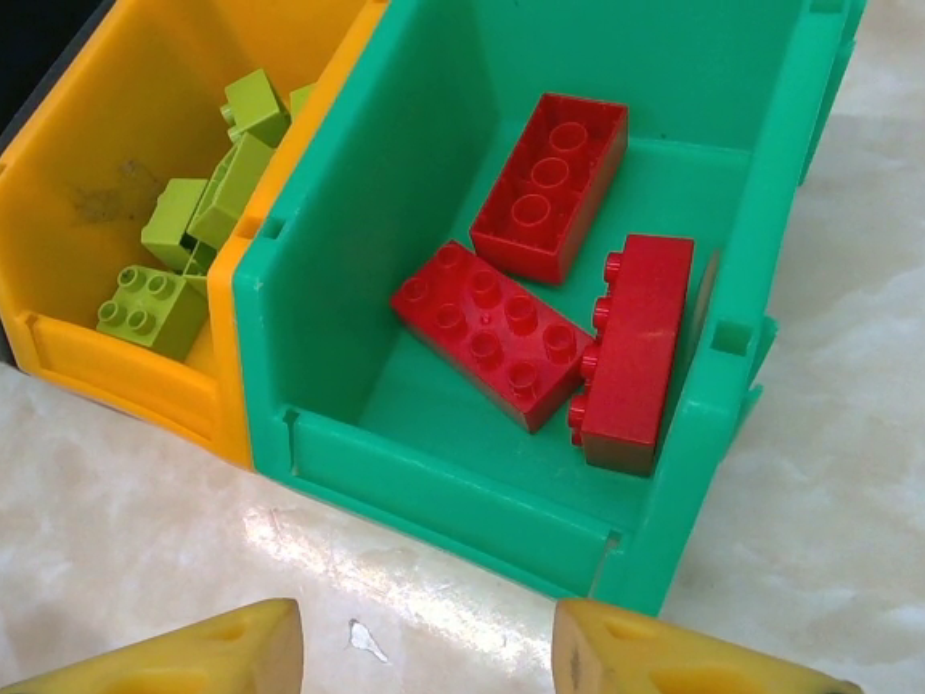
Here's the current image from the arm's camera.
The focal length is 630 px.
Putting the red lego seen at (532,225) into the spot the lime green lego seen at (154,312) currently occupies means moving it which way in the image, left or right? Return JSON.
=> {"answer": "left"}
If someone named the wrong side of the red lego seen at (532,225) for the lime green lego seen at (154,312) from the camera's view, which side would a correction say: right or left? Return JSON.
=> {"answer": "left"}
